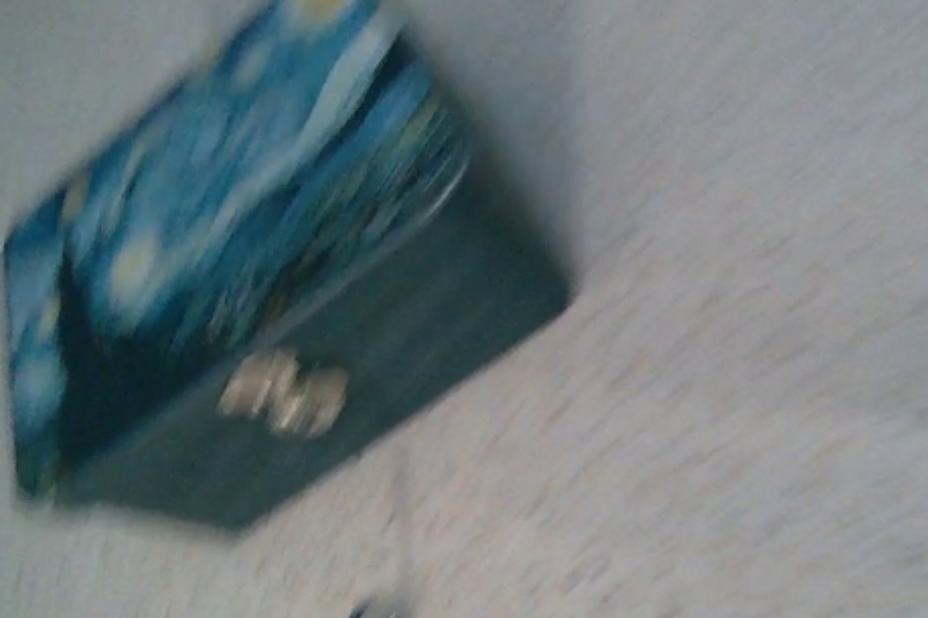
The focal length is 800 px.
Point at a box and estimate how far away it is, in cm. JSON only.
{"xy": [294, 252], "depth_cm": 22.0}
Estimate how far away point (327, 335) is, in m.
0.223
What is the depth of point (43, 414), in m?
0.246
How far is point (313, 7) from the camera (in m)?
0.256
